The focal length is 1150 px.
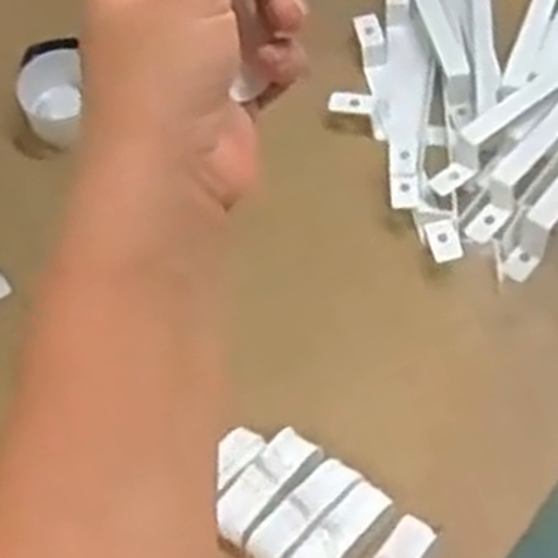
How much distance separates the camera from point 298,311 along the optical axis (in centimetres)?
82.9

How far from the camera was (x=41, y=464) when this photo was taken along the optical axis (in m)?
0.34

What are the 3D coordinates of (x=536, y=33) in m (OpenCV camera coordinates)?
(0.212, -0.202, 0.918)

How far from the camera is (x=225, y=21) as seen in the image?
35.7cm

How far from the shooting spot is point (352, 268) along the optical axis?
2.788ft

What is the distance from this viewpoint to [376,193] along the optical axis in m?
0.89

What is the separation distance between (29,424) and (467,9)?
704 mm

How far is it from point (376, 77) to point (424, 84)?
48 mm

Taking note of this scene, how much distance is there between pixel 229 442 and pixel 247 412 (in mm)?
24

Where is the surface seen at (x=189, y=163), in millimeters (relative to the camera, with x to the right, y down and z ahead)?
(-27, -35, 351)

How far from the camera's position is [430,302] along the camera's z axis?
826 mm

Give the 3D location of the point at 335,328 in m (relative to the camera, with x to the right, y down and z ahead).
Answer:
(0.041, 0.034, 0.821)

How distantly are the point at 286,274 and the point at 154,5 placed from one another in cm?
50.6

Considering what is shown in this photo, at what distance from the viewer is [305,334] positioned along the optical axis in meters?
0.82

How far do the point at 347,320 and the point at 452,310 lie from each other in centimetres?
7.5

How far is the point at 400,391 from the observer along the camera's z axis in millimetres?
787

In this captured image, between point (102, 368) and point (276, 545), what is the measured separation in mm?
378

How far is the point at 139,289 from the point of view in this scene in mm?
351
